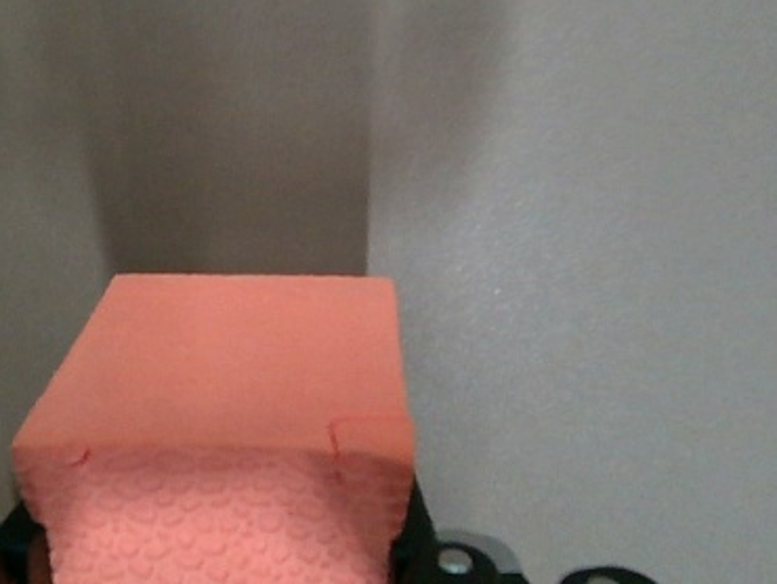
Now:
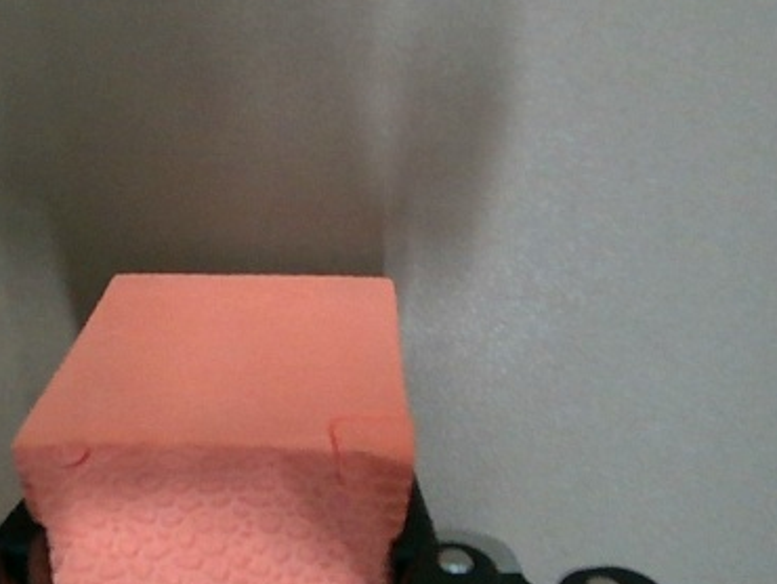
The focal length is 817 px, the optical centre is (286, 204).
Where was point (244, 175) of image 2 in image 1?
[185, 271]
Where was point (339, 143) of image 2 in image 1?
[261, 250]
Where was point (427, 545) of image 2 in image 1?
on the gripper
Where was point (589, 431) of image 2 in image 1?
[469, 488]
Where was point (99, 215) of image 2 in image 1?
[67, 296]
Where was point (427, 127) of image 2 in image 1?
[333, 240]
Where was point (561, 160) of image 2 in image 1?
[442, 271]
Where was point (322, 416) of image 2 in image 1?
moved
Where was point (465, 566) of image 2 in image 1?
on the gripper
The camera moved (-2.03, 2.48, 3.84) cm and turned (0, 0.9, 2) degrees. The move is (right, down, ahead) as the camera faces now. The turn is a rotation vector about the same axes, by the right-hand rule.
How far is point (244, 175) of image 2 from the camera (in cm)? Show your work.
Match in image 1: (185, 271)
Lens distortion: small
Without the rotation = (185, 271) rotated by (0, -0.9, -2) degrees = (174, 275)
Parallax in y = 275 - 175 = 100 px
Pixels from centre = 275 - 204 = 71 px
Depth = (focal length * move down - pixels from centre * move ahead) / parallax = (817 * 2.48 - 71 * 3.84) / 100 = (2026.16 - 272.64) / 100 = 1753.52 / 100 = 17.5 cm
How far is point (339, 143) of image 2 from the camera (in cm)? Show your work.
Match in image 1: (261, 250)
Lens distortion: small
Without the rotation = (261, 250) rotated by (0, -0.9, -2) degrees = (250, 251)
Parallax in y = 251 - 143 = 108 px
Pixels from centre = 251 - 204 = 47 px
Depth = (focal length * move down - pixels from centre * move ahead) / parallax = (817 * 2.48 - 47 * 3.84) / 108 = (2026.16 - 180.48) / 108 = 1845.68 / 108 = 17.1 cm
